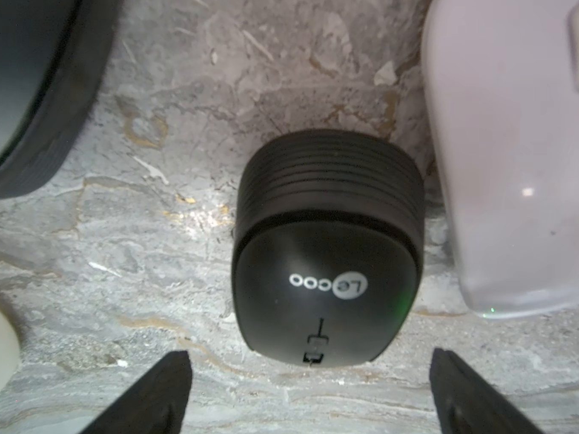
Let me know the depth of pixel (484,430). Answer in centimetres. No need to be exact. Its depth is about 7 centimetres.
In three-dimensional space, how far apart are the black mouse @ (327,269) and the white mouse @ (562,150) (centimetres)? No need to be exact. About 6 centimetres apart.
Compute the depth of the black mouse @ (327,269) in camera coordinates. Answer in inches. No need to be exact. Roughly 3 inches.
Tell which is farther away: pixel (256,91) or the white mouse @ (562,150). Probably pixel (256,91).
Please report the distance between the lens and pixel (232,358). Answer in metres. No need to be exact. 0.15 metres or so.
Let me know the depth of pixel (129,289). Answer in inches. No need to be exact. 5 inches.
